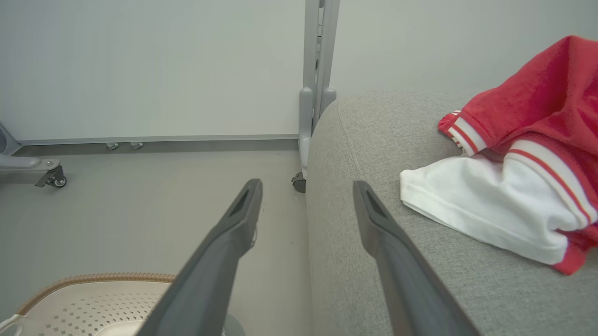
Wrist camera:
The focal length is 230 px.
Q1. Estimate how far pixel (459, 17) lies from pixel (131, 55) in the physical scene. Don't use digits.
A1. eighty-four centimetres

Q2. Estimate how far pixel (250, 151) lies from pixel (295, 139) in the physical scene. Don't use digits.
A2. seventeen centimetres

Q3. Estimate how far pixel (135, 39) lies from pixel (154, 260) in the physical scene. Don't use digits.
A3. fifty-three centimetres

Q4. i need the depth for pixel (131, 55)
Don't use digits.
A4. fifty-seven centimetres

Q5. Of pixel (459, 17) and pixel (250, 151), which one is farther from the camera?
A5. pixel (250, 151)

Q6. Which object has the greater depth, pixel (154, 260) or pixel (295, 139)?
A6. pixel (295, 139)

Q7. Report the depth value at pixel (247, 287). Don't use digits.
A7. forty-eight centimetres

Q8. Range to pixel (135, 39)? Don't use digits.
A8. fifty-five centimetres

